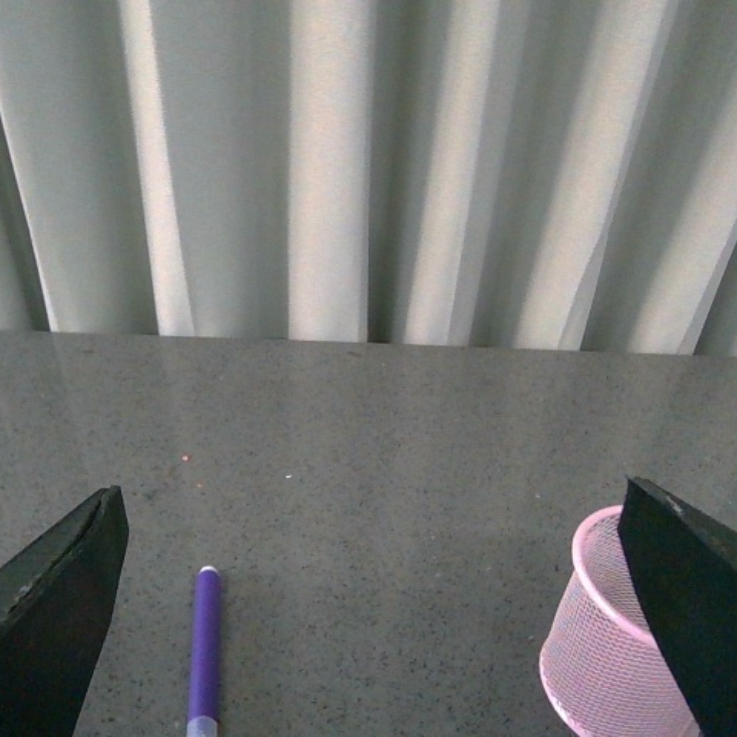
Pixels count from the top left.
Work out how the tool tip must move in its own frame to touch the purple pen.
Left by 6.6 centimeters, then down by 23.7 centimeters, then forward by 13.3 centimeters
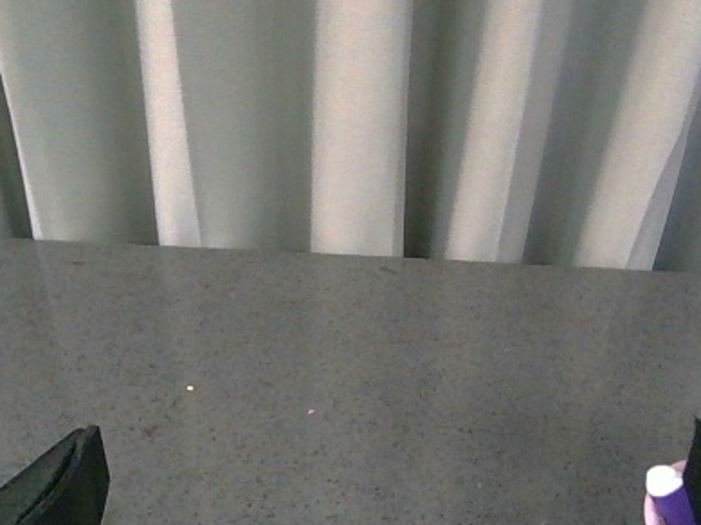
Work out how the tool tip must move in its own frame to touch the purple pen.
Right by 13.0 centimeters, then down by 13.8 centimeters, then forward by 13.6 centimeters
